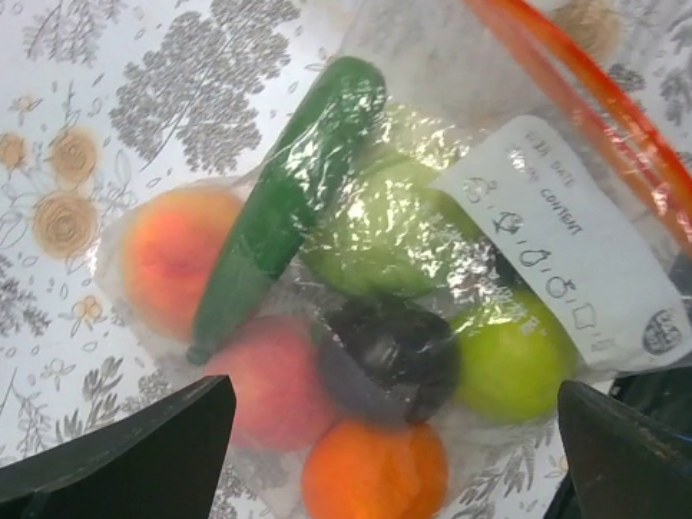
- For the long green pod located at column 305, row 174, the stationary target, which direction must the bag located at column 464, row 231 be moved horizontally in the image?
= left
- In the image, should the orange located at column 373, row 479 move up or down to reach the long green pod located at column 305, row 174?
= up
- right or left: where does the long green pod located at column 305, row 174 have to go to get to the pale green round fruit located at column 519, row 353?
= right
- Relative to the long green pod located at column 305, row 174, is the pale green round fruit located at column 519, row 353 up or down in the image?
= down
